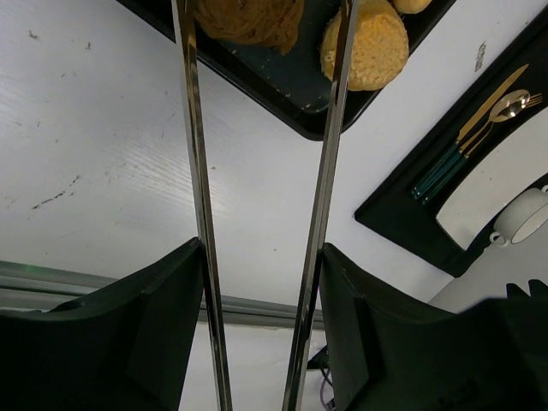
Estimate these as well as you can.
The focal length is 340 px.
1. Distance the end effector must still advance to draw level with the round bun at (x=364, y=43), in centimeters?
15.6 cm in the pointing direction.
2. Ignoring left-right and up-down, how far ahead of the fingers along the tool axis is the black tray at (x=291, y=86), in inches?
Approximately 6.5 in.
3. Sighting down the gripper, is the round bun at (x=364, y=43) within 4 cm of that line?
No
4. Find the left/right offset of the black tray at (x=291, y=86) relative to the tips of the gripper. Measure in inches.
Estimate: 0.7 in to the right.
